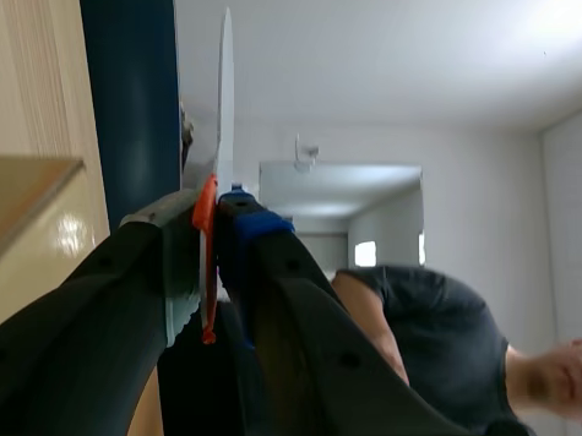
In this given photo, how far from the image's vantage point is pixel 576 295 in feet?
8.467

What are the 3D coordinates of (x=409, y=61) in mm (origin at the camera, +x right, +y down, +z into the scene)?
(507, -670, 2054)

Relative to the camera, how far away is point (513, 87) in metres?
2.287

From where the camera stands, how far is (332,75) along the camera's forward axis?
85.72 inches

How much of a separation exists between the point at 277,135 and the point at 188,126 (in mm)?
610

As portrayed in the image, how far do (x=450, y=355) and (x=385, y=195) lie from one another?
2173 mm

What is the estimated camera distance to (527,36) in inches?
72.09

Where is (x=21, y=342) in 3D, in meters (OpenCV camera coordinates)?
(-0.037, 0.017, 0.064)

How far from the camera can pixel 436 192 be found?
9.166 ft

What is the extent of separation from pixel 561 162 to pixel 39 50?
2.858 meters

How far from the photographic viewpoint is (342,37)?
1.854m

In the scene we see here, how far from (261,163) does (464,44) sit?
1283mm

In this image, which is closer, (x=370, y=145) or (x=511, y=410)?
(x=511, y=410)

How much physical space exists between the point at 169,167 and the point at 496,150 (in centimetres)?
261.4

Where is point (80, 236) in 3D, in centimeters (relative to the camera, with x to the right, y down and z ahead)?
(-8.6, 0.8, 19.1)

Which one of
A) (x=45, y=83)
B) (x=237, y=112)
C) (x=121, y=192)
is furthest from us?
(x=237, y=112)

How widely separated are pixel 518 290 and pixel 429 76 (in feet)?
4.390

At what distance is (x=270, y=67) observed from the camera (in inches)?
82.97

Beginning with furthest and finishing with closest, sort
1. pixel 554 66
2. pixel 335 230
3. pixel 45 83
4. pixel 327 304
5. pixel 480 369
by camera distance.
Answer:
1. pixel 335 230
2. pixel 554 66
3. pixel 480 369
4. pixel 45 83
5. pixel 327 304

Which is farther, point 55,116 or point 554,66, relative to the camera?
point 554,66

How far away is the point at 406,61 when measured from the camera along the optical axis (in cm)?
205.5

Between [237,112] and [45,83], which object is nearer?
[45,83]

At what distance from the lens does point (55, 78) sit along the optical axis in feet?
1.296
